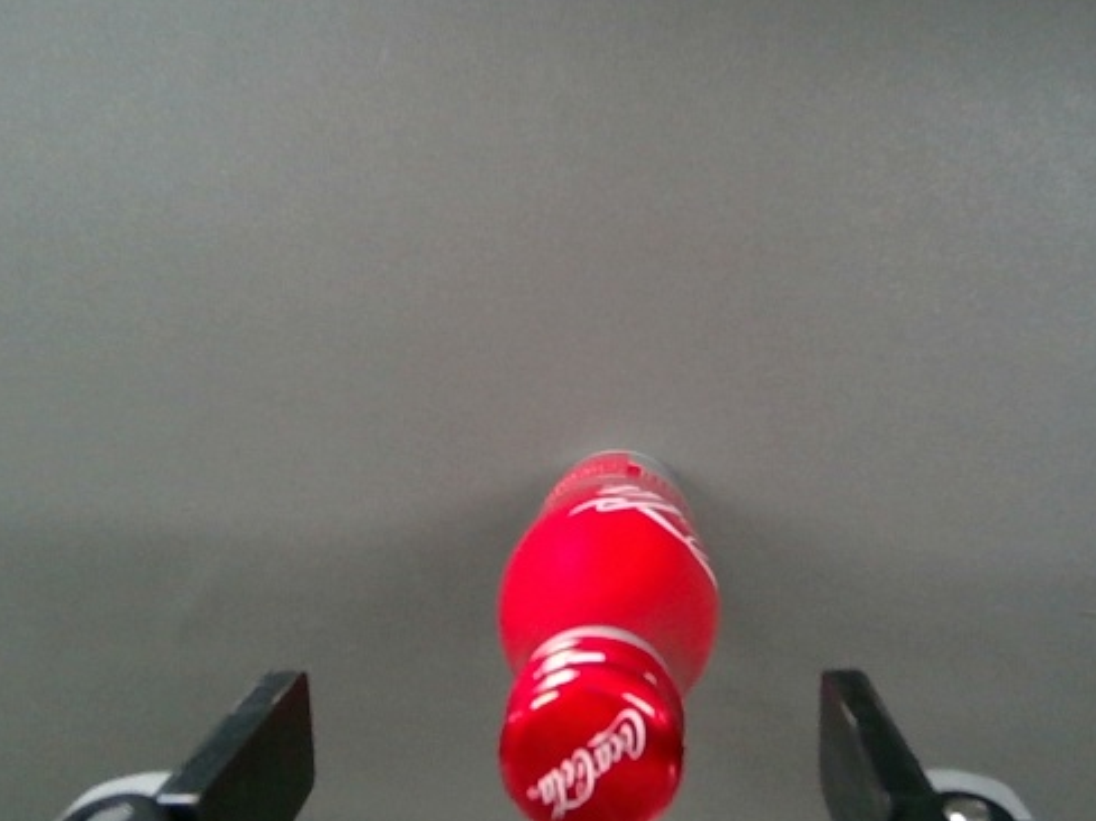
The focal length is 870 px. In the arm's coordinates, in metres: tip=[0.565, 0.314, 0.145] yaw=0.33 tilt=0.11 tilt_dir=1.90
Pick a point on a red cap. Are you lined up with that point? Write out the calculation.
Red cap: at (592, 734)
Where the gripper would land: (556, 686)
Offset right in the image: about 0.008 m
Offset up in the image: about -0.003 m
Image right, in the arm's axes = (cos(yaw), sin(yaw)) = (cos(0.33), sin(0.33)) = (0.946, 0.324)
Image up, in the arm's axes = (-sin(yaw), cos(yaw)) = (-0.324, 0.946)
Move = offset right * image right + offset up * image up = 0.008 * (0.946, 0.324) + (-0.003) * (-0.324, 0.946) = (0.009, 0.000) m
Target = tip + move = (0.565, 0.314) + (0.009, 0.000) = (0.574, 0.314) m
Distance to move = sqrt(0.009^2 + 0.000^2) = 0.009 m
Lined up (within 0.02 m)? 0.009 < 0.02, so yes
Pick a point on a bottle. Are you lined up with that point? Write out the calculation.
Bottle: at (608, 584)
Where the gripper would land: (556, 686)
Offset right in the image: about 0.010 m
Offset up in the image: about 0.014 m
Image right, in the arm's axes = (cos(yaw), sin(yaw)) = (cos(0.33), sin(0.33)) = (0.946, 0.324)
Image up, in the arm's axes = (-sin(yaw), cos(yaw)) = (-0.324, 0.946)
Move = offset right * image right + offset up * image up = 0.010 * (0.946, 0.324) + 0.014 * (-0.324, 0.946) = (0.005, 0.016) m
Target = tip + move = (0.565, 0.314) + (0.005, 0.016) = (0.570, 0.330) m
Distance to move = sqrt(0.005^2 + 0.016^2) = 0.017 m
Lined up (within 0.02 m)? 0.017 < 0.02, so yes
